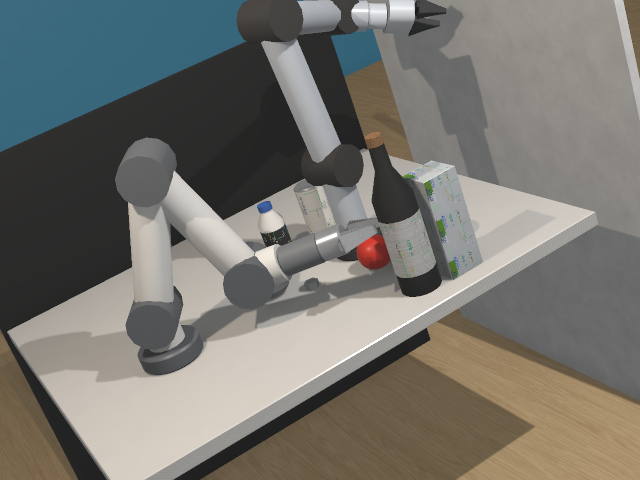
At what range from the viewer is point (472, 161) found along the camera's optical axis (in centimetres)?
249.2

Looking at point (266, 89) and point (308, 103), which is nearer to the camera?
point (308, 103)

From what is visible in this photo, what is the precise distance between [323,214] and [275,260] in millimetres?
350

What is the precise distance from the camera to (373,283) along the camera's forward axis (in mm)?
1941

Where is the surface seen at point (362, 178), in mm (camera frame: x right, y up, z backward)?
(102, 147, -2459)

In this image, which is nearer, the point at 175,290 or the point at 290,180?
the point at 175,290

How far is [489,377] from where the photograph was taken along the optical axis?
262.6cm

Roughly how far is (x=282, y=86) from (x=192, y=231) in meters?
0.335

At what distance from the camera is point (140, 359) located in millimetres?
1899

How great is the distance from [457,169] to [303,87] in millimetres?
759

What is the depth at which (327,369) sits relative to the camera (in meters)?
1.712

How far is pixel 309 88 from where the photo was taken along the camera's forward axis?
192.9 cm

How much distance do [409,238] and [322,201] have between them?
420 millimetres

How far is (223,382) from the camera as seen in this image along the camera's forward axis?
5.863ft

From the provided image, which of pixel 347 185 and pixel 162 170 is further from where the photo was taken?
pixel 347 185

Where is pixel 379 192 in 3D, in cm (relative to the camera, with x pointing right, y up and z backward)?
(10.2, 8.2, -177.2)

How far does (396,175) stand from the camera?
69.70 inches
